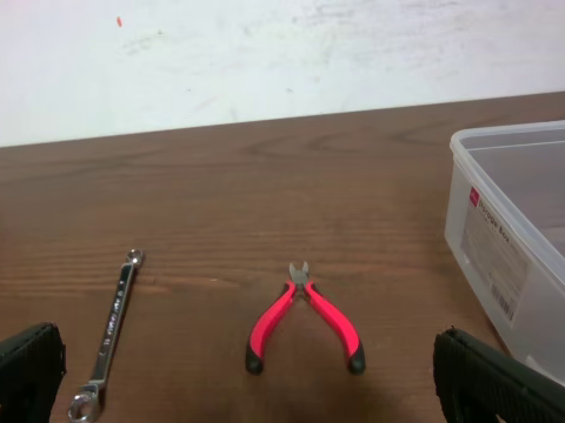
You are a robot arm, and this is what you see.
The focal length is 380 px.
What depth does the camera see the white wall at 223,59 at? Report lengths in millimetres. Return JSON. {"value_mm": 542}
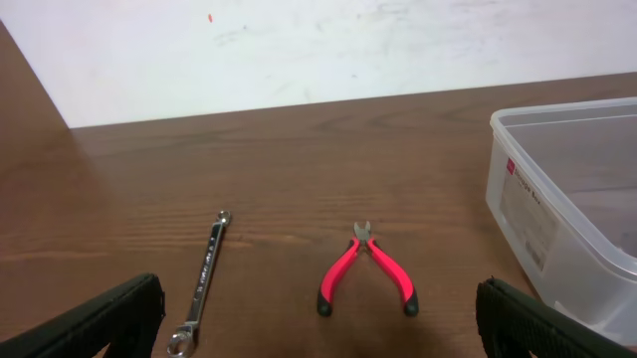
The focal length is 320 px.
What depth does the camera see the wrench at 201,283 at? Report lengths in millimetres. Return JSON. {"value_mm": 298}
